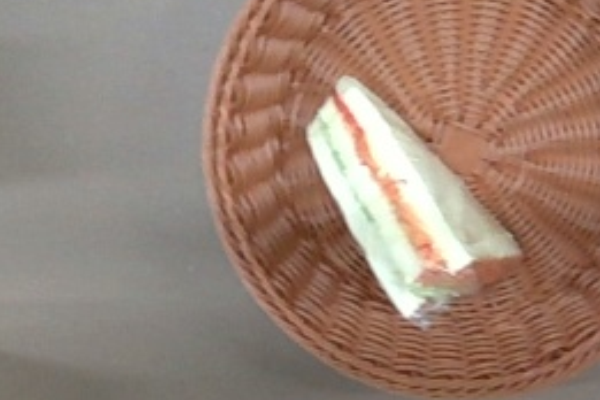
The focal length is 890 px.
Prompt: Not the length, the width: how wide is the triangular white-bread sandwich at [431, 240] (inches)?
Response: It's about 2.5 inches across.

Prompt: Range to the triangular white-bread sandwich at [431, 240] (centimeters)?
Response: That's 45.6 centimeters.

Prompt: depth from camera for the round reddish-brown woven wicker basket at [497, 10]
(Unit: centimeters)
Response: That's 51.6 centimeters.

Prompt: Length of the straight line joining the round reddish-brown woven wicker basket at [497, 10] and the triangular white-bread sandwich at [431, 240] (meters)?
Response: 0.156 meters

